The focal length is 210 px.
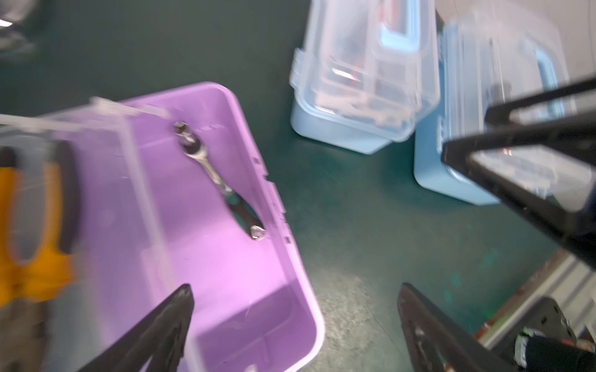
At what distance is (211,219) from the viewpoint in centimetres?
25.3

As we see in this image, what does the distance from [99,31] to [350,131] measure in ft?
1.18

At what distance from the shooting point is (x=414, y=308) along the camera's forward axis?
3.30 inches

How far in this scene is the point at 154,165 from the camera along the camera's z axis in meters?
0.25

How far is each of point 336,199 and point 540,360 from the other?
338mm

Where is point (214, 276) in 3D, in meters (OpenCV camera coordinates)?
(-0.094, 0.102, 0.239)

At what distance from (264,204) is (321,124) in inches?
4.57

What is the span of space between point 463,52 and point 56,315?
22.83 inches

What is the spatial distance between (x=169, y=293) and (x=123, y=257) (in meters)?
0.06

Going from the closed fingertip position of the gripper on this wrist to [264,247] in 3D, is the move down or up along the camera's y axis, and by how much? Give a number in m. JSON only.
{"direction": "down", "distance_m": 0.027}

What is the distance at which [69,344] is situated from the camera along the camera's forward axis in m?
0.20

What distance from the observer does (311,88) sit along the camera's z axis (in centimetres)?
23.6

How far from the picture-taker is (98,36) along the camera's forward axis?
0.28 m

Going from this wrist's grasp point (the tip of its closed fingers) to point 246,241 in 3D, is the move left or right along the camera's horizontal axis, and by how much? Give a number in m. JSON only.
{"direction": "left", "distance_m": 0.061}

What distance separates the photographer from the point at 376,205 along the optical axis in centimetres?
30.8

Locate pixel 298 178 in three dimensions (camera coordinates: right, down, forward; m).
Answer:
(0.003, -0.004, 0.291)

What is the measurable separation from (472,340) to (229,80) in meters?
0.34

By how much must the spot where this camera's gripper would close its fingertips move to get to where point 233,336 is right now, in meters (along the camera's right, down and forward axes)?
(-0.069, 0.109, 0.134)

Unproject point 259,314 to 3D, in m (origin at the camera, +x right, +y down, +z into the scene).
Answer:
(-0.042, 0.144, 0.240)

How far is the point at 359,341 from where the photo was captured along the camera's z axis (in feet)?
0.84

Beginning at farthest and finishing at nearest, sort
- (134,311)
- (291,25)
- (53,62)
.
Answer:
(291,25) > (53,62) > (134,311)

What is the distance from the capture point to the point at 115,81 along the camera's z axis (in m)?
0.27

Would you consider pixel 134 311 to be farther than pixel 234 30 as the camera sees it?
No

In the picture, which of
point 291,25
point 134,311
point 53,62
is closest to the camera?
point 134,311

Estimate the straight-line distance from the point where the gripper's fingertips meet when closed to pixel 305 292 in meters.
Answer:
0.11

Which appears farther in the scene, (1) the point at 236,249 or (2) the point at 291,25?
(2) the point at 291,25
